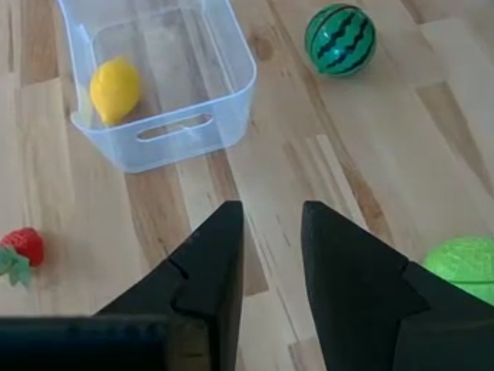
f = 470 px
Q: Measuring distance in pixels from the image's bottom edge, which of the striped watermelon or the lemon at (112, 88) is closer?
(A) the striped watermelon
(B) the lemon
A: (B) the lemon
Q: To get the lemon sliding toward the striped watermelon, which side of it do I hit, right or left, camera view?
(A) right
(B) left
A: (B) left
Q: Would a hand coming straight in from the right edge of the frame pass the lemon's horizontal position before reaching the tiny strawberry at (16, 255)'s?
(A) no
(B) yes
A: (B) yes
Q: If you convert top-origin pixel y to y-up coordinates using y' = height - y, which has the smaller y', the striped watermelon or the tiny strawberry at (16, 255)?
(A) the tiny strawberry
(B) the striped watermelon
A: (A) the tiny strawberry
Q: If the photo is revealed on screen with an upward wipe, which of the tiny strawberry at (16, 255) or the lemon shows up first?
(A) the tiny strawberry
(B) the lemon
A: (A) the tiny strawberry
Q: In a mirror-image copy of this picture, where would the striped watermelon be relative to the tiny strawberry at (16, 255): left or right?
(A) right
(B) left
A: (B) left
